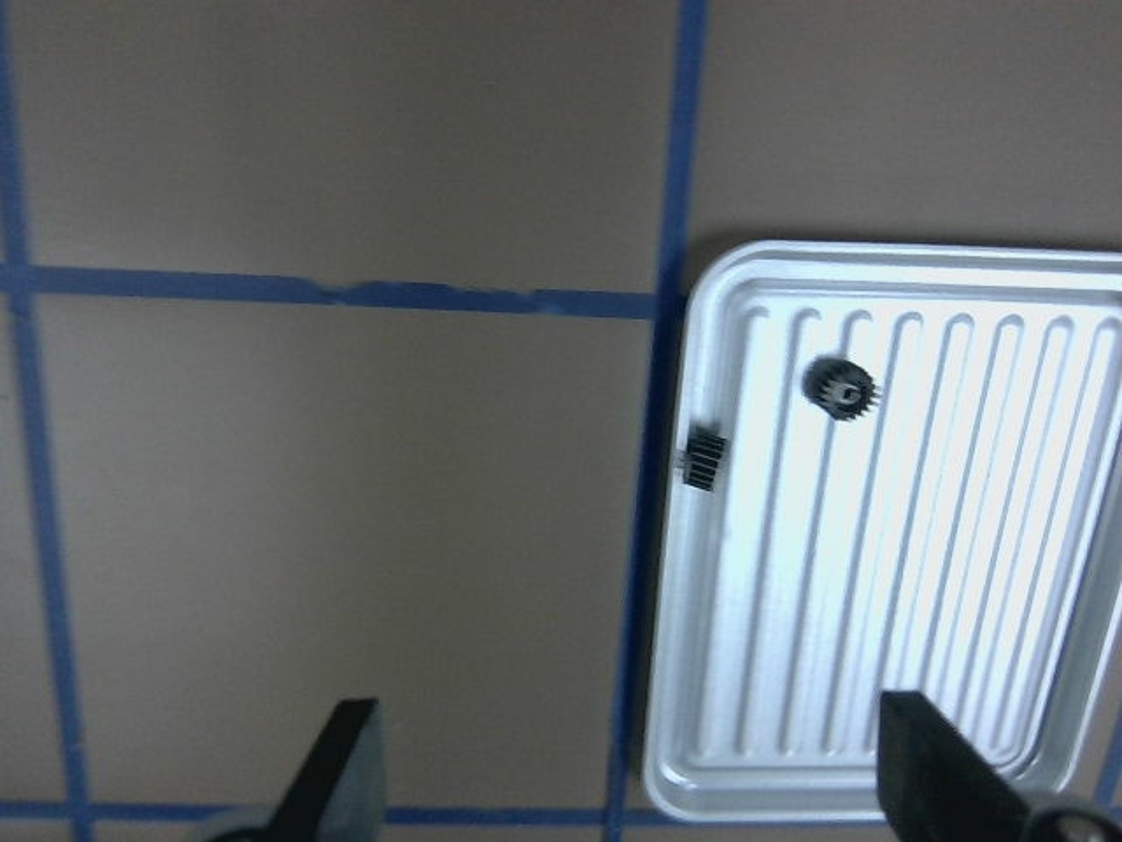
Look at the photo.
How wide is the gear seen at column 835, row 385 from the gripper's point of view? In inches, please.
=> About 1 inch, judging by the image.
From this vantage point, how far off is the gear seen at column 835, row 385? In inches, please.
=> 12 inches from the camera.
